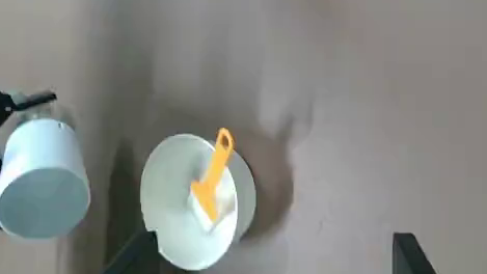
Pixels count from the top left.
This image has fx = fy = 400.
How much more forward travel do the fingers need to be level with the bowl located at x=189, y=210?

Approx. 24.3 cm.

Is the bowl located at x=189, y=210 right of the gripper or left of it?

Left.

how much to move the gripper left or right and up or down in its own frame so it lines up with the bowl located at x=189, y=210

10.5 cm left; 9.0 cm down.

